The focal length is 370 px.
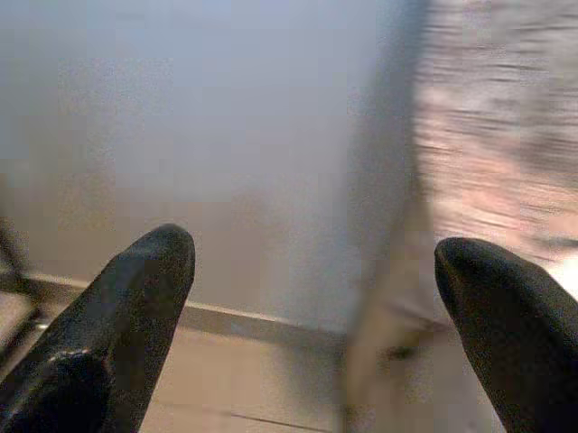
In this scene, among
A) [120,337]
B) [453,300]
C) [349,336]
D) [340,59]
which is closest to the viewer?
[120,337]

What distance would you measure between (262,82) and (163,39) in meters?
0.138

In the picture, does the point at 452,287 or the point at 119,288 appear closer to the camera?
the point at 119,288

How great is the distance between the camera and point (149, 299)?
0.071 metres

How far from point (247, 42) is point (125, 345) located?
0.460 meters

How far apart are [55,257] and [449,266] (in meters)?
0.959

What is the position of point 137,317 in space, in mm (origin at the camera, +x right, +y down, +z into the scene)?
(-28, 19, 67)

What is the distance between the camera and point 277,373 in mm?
817

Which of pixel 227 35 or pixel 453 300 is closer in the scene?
pixel 453 300

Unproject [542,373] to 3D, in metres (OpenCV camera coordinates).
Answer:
(0.045, 0.029, 0.065)

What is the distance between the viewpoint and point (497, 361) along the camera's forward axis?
0.077 meters

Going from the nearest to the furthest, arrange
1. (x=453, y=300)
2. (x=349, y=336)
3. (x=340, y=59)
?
(x=453, y=300), (x=340, y=59), (x=349, y=336)

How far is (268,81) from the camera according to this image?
19.01 inches

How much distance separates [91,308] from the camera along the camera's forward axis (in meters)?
0.062

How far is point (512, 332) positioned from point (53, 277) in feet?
3.218

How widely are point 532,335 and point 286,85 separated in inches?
18.09

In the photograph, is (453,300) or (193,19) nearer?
(453,300)

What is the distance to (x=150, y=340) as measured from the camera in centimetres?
7.4

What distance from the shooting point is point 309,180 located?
566mm

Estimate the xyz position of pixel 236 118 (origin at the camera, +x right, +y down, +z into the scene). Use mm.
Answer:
(-76, -134, 524)

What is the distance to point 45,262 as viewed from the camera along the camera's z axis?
2.846 ft

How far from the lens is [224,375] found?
797 mm
